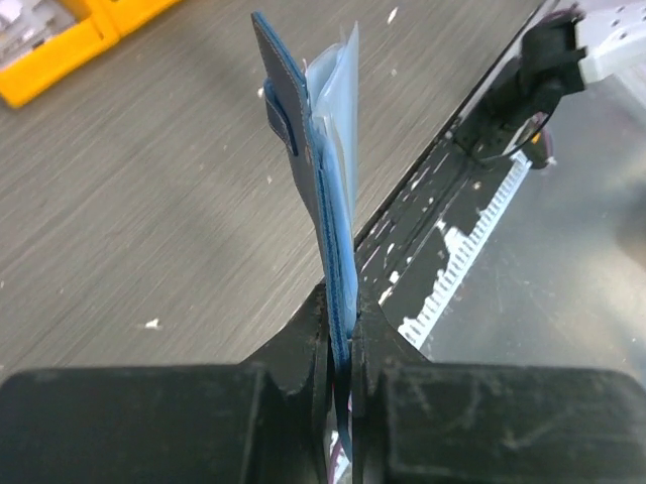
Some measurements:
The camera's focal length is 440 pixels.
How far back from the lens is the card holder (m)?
0.122 meters
